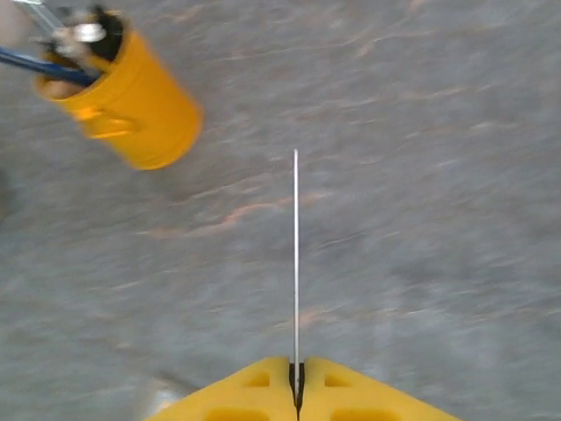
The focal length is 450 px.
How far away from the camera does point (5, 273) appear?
464 mm

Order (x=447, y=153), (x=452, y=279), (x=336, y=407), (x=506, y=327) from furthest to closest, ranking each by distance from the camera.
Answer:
(x=447, y=153), (x=452, y=279), (x=506, y=327), (x=336, y=407)

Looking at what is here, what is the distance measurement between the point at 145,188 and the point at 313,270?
198mm

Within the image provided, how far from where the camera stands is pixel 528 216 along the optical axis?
1.023ft

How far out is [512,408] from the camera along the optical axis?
0.269 metres

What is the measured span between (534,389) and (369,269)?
0.430 feet

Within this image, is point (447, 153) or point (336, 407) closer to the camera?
point (336, 407)

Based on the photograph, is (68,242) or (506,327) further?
(68,242)

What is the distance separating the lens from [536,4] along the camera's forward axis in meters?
0.383

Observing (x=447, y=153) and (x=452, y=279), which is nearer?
(x=452, y=279)

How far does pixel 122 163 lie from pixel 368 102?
259 millimetres

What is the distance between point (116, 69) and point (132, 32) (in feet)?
0.124

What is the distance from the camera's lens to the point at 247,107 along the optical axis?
447 mm

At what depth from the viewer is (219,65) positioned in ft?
1.592

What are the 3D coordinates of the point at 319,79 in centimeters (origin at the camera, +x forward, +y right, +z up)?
(43.0, 3.8, 12.6)

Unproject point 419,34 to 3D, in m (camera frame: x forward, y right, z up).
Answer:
(0.412, 0.130, 0.164)

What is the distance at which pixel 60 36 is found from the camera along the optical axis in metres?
0.369

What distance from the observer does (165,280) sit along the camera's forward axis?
39.5 centimetres

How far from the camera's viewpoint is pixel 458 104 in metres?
0.368

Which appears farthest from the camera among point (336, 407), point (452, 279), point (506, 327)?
point (452, 279)

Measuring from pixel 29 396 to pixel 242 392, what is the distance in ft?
1.324

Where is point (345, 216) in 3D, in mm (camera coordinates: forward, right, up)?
(361, 53, -5)

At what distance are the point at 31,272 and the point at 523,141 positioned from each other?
464 millimetres
